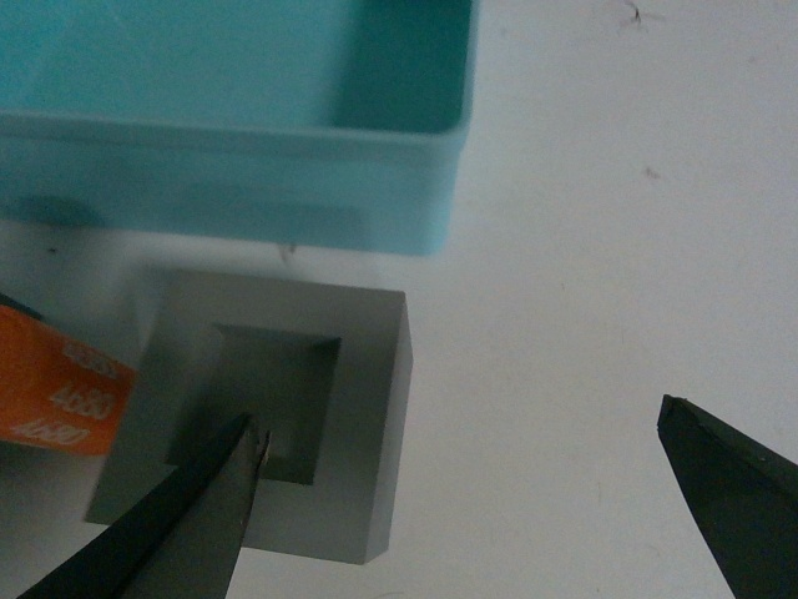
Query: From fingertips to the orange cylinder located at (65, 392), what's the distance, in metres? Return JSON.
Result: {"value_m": 0.170}
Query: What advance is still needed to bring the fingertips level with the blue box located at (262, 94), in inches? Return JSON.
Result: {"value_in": 11.4}
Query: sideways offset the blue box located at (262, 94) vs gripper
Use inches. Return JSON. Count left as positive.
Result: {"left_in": 4.0}
